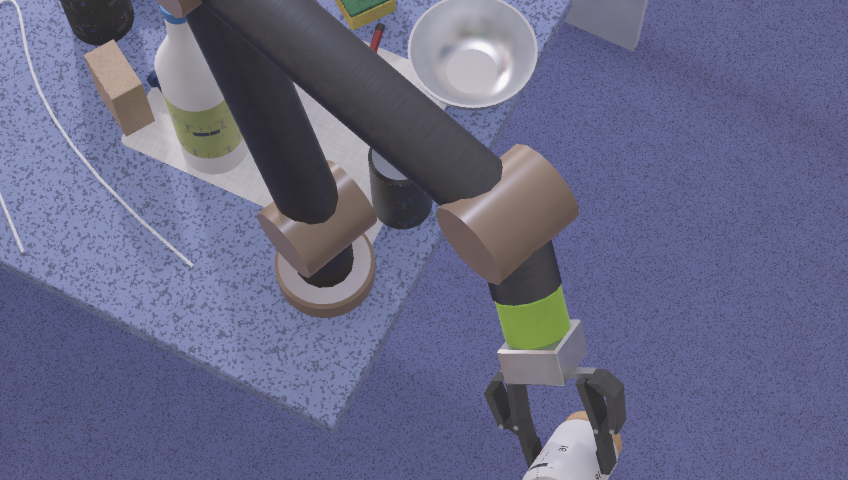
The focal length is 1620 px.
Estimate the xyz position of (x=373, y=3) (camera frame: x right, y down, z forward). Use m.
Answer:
(-0.057, -0.267, 1.832)

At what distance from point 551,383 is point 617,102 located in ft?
3.909

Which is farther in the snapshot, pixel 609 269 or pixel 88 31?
pixel 609 269

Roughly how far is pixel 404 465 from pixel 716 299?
52.0 centimetres

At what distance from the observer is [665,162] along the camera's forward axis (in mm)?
2464

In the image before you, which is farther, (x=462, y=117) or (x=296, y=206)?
(x=462, y=117)

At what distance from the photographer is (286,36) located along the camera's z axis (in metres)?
1.300

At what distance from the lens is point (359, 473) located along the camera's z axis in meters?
2.279

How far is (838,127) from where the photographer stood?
97.81 inches

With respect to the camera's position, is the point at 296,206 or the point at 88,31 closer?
the point at 296,206

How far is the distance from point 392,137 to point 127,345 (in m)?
1.144

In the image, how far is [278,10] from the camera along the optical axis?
1.298 m

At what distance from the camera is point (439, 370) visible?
2.337 m

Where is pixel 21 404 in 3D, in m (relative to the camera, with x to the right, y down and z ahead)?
(-0.577, 0.236, 2.322)

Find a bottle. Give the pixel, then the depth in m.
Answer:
[196, 102], 1.632 m

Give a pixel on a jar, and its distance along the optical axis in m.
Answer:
(571, 453), 1.416 m

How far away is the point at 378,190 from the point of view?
1685 millimetres

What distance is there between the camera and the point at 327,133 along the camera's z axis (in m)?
1.807

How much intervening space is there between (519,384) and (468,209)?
178mm
